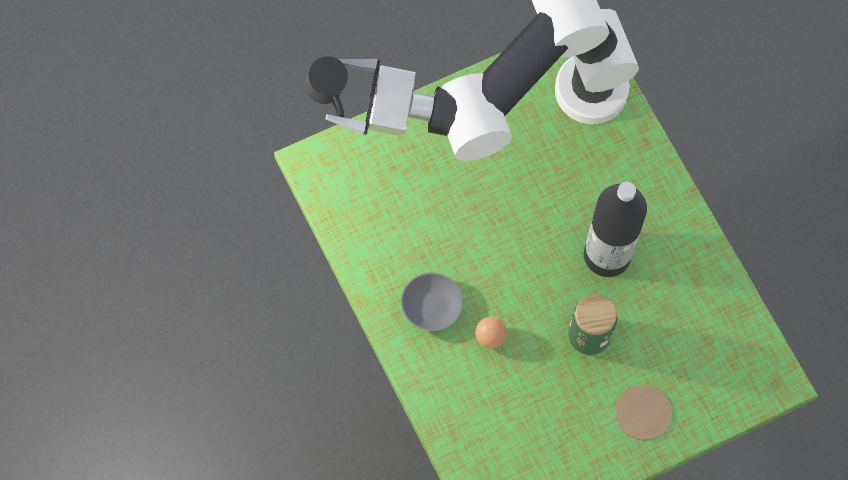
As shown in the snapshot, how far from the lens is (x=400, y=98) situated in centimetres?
389.1

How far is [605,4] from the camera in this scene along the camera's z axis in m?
5.43

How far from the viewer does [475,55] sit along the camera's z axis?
5.37m

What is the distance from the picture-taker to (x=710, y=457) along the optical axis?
5.04m

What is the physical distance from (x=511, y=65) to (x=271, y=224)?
1.41 metres

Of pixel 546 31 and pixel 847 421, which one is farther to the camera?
pixel 847 421

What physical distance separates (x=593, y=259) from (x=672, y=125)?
4.125 feet

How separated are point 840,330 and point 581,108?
118.8 cm

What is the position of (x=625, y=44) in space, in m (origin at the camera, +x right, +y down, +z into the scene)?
(0.361, -0.351, 4.114)

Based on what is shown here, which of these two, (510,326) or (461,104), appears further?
(510,326)

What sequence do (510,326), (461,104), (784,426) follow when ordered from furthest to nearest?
(784,426), (510,326), (461,104)

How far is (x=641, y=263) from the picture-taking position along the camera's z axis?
4191 mm

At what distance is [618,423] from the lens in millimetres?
4075

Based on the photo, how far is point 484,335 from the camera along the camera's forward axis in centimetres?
407.8

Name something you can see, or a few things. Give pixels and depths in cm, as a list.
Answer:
- ball (491, 332): 407.5 cm
- bowl (431, 301): 414.7 cm

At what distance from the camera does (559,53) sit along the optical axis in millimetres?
3928

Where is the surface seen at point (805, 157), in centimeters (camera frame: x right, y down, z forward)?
(88.3, -19.1, 530.5)

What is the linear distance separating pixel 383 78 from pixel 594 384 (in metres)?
0.69
